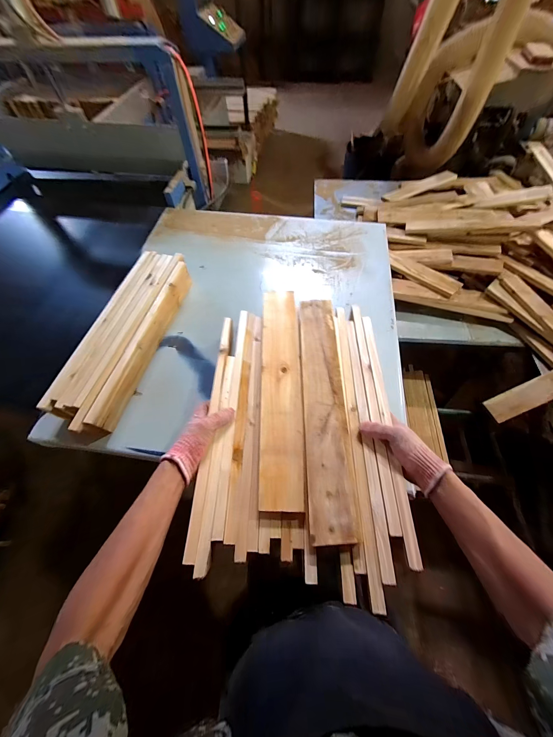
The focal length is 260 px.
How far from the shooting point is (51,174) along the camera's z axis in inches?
49.26

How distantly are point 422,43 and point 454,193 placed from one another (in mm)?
804

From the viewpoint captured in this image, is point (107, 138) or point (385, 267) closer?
point (385, 267)

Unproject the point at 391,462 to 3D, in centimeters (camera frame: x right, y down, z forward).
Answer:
(19.9, 16.3, 44.7)

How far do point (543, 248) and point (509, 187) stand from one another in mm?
595

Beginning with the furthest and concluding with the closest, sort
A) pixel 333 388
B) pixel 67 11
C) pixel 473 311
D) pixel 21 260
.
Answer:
pixel 67 11
pixel 21 260
pixel 473 311
pixel 333 388

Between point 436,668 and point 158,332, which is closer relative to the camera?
point 158,332

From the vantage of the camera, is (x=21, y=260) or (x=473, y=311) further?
(x=21, y=260)

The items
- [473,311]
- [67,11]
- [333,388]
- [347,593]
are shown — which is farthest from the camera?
[67,11]

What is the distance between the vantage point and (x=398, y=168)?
1.739 metres

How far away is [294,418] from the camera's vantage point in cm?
49.2

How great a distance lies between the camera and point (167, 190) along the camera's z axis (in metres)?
0.999

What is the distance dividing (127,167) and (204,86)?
0.947 m

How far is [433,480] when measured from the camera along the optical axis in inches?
15.97

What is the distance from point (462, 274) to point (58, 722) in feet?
4.771

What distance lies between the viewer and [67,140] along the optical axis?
122.3cm

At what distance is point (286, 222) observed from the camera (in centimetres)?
96.2

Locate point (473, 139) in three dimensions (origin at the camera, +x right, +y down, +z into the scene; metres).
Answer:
(1.183, -1.380, 1.557)

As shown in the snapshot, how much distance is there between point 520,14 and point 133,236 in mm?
1819

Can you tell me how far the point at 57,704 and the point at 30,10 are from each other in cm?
163.0

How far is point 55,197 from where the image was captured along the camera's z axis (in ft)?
4.153

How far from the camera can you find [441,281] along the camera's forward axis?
1014 millimetres

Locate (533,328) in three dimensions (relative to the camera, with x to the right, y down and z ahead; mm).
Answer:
(928, -145, 934)
